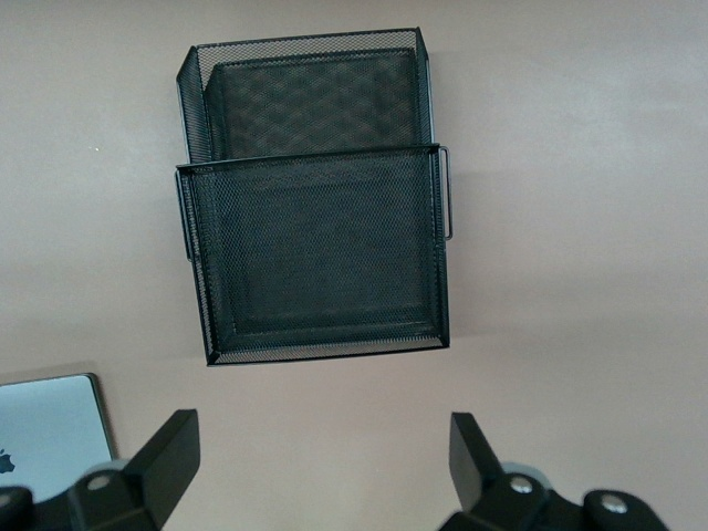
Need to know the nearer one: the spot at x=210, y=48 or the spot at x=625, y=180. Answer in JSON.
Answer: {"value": "spot at x=210, y=48"}
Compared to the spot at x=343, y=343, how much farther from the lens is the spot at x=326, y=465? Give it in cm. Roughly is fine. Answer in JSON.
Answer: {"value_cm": 17}
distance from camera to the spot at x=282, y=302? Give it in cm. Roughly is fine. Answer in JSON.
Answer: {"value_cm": 57}
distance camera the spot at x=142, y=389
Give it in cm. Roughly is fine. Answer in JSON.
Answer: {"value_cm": 60}
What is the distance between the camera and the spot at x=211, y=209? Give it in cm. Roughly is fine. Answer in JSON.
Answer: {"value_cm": 44}
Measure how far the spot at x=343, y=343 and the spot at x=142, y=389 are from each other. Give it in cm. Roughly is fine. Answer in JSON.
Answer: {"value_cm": 34}
